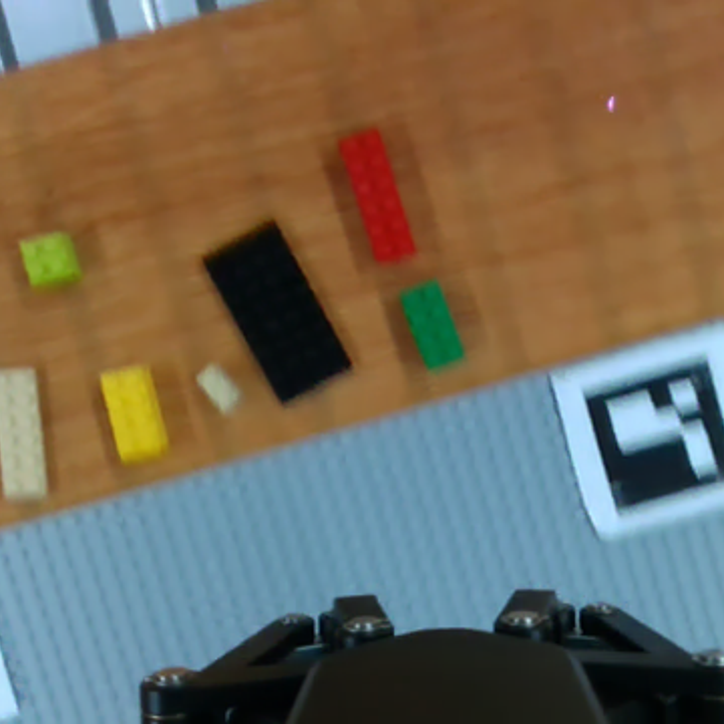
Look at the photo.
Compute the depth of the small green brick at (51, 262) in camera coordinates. ~34.2 cm
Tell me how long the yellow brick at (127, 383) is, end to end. ~3.5 cm
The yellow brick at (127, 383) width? ~1.8 cm
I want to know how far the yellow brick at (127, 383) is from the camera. ~34.6 cm
